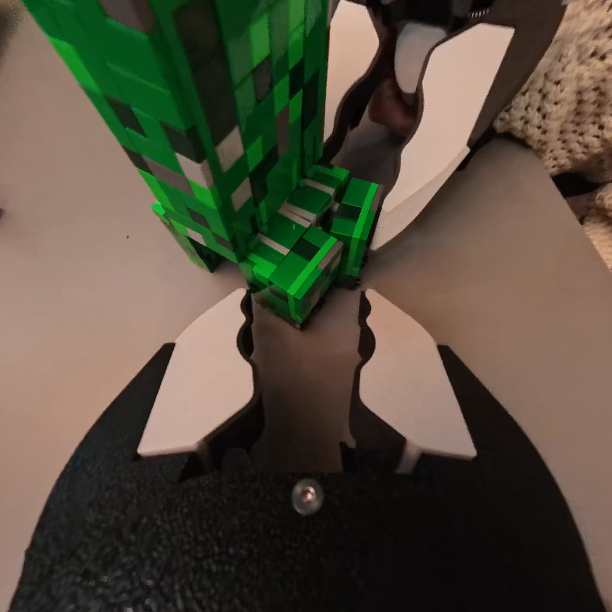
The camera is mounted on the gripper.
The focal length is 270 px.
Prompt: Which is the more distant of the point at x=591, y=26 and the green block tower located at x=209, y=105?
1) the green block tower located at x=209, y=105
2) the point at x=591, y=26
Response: 2

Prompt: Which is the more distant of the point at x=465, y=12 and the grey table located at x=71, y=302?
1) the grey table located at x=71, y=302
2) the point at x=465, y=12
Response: 1

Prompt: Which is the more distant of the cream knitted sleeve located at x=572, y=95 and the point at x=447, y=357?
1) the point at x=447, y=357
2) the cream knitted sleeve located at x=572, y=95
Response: 2

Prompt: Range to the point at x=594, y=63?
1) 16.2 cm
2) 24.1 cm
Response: 1

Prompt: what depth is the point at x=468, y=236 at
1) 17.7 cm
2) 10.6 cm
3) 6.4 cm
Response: 1

